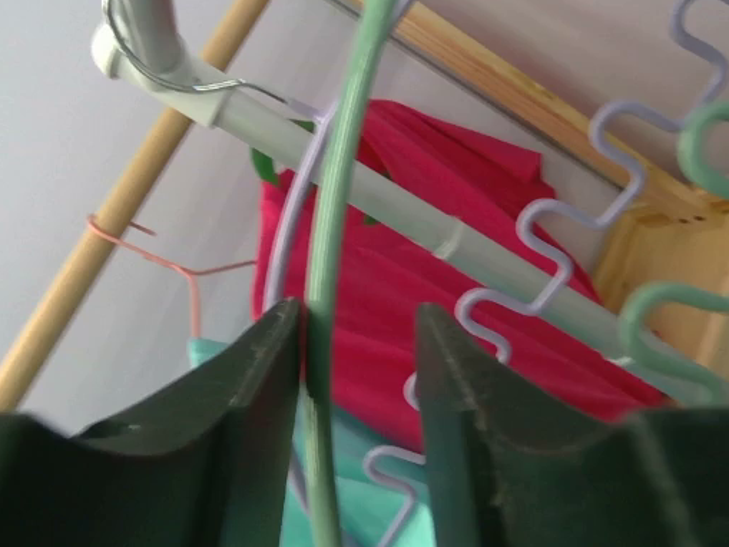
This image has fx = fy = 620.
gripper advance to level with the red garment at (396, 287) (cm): 21
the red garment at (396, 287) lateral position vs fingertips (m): right: 0.03
